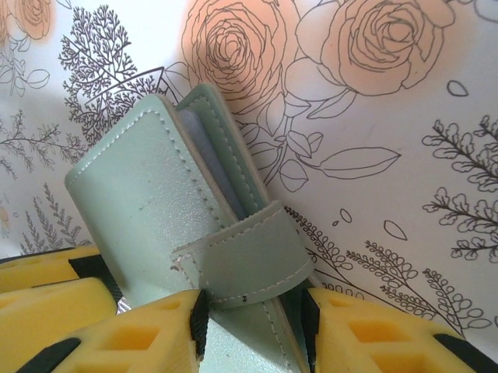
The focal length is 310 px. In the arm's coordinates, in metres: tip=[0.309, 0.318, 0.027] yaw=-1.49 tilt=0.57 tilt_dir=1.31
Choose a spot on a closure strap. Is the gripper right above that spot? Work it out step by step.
Closure strap: pixel (253, 260)
Going straight down, the gripper lands at: (255, 301)
Error right in the picture ≈ 0.005 m
Error up in the picture ≈ 0.020 m
Picture right, in the arm's axes = (cos(yaw), sin(yaw)) = (cos(-1.49), sin(-1.49)) = (0.081, -0.997)
Picture up, in the arm's axes = (-sin(yaw), cos(yaw)) = (0.997, 0.081)
Move = error right × picture right + error up × picture up = 0.005 × (0.081, -0.997) + 0.020 × (0.997, 0.081) = (0.020, -0.003) m
Goal = tip + move = (0.309, 0.318) + (0.020, -0.003) = (0.329, 0.315) m
Distance to move = √(0.020² + (-0.003)²) = 0.02022 m
Lined up (within 0.02 m)? 0.02022 ≥ 0.02, so no
